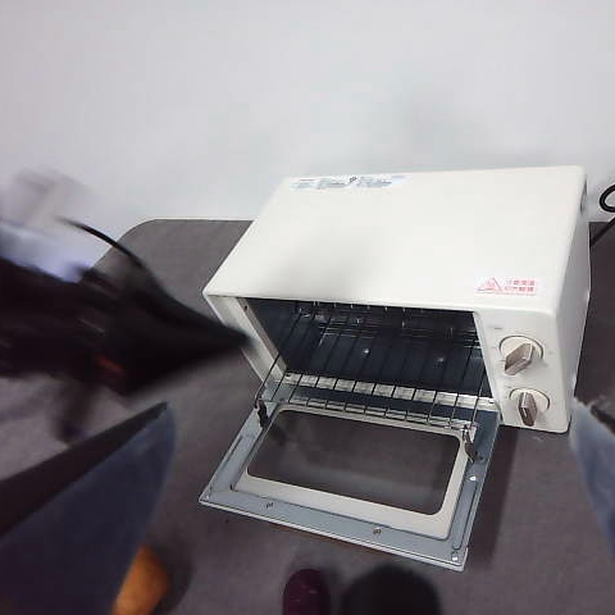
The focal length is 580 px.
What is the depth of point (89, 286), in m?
0.36
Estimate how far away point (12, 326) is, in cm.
33.2
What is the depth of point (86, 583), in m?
0.10
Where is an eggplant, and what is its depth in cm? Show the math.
Pixel: (304, 593)
Edges: (283, 591), (329, 591)
Size in pixels = 329 - 283 = 46 px
Real size ≈ 4.3 cm
Distance = focal length × real size / size in pixels = 580 × 4.3 / 46 = 54.2 cm
